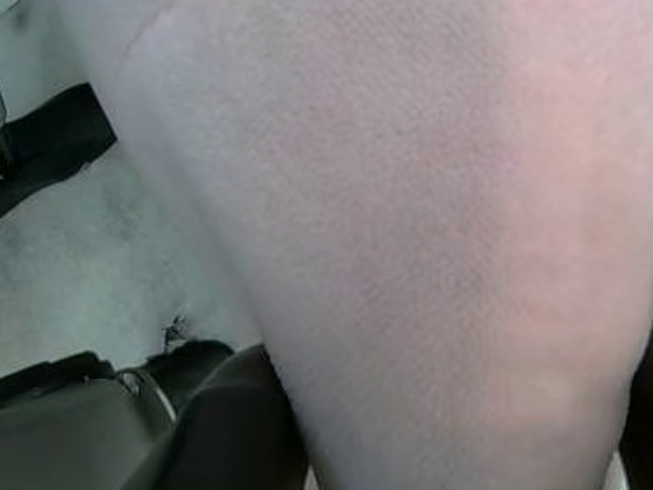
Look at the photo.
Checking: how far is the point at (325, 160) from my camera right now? about 2.5 inches
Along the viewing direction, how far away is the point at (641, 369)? about 2.8 inches
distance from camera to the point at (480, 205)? about 2.5 inches
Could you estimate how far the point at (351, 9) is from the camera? about 2.5 inches
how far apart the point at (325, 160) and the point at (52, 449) about 10.5 inches
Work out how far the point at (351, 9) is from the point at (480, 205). about 0.8 inches
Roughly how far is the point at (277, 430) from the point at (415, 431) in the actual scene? about 0.5 inches
